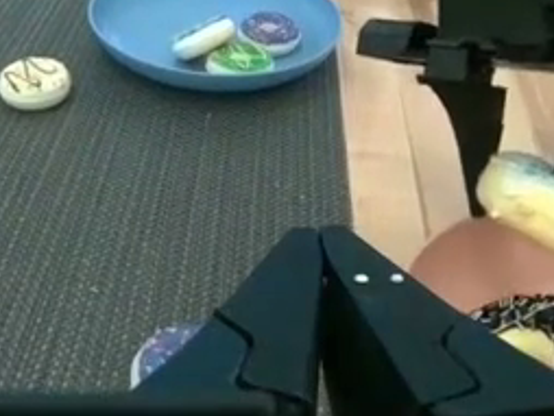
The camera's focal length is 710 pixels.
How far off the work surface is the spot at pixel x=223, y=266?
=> 0.000 meters
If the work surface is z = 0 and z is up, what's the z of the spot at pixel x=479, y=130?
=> 0.083 meters
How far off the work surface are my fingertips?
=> 0.205 meters
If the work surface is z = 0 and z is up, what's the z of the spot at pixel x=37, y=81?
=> 0.015 meters
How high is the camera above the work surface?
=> 0.284 meters
